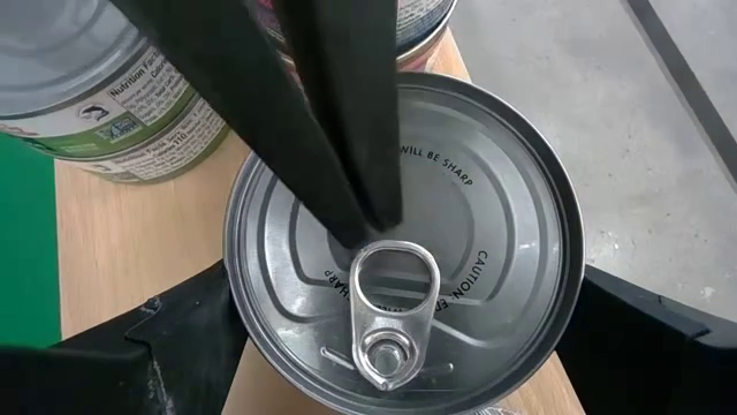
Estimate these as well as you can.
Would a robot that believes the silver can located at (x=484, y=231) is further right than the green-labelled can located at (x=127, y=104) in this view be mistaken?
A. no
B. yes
A
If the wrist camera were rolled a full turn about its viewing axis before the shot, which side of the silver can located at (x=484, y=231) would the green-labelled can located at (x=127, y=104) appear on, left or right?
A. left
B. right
A
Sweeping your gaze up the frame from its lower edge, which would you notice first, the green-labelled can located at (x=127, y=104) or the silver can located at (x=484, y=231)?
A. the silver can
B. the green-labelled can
A
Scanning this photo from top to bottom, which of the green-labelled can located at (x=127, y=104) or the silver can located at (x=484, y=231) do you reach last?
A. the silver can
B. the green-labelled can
A
